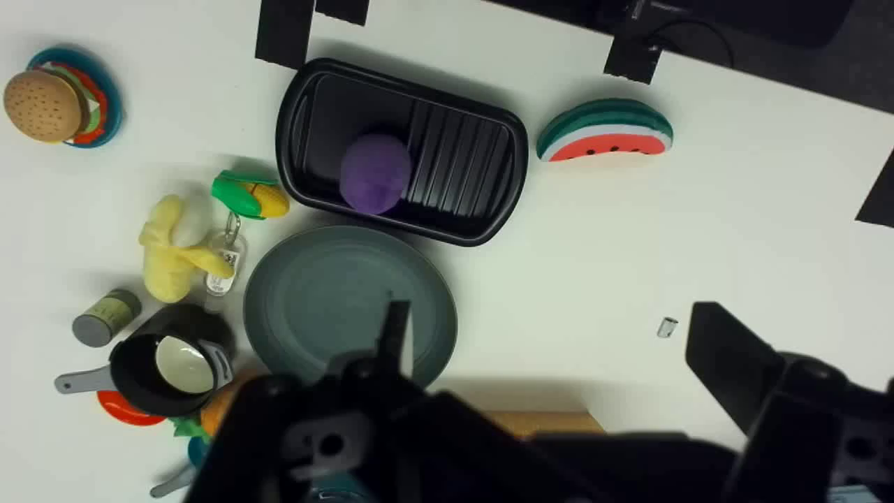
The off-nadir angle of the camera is 25°.
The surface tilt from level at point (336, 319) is 2°.
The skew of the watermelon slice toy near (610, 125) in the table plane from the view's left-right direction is 7°.
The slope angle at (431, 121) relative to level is 4°.
